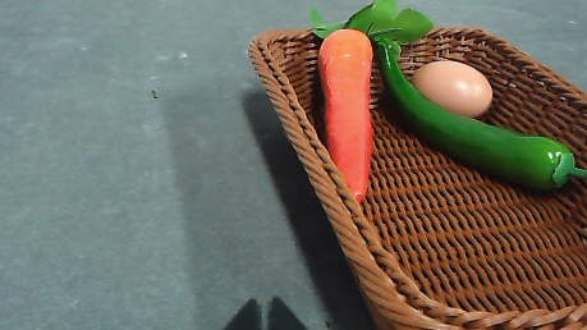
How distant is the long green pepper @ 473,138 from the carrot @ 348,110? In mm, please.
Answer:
about 82 mm
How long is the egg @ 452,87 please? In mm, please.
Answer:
about 56 mm
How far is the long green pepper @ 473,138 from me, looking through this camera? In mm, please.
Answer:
about 370 mm
